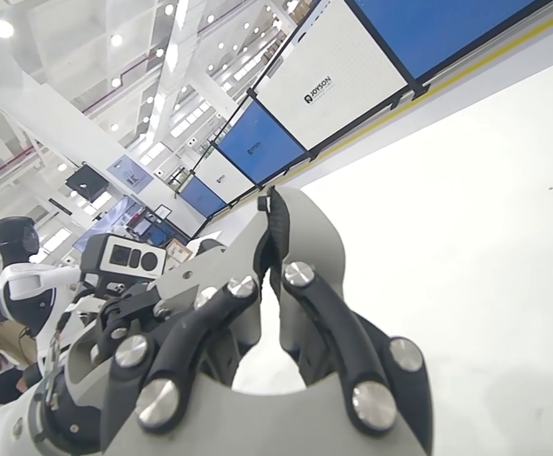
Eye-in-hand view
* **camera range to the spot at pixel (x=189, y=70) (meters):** 6.50
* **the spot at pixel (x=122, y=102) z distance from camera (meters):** 6.36
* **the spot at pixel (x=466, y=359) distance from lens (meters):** 0.20
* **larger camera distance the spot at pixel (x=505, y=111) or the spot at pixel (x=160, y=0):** spot at pixel (x=160, y=0)
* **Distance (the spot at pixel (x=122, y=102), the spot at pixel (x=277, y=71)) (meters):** 5.33
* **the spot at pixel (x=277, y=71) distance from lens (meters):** 2.68
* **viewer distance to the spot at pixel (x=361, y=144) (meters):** 2.35
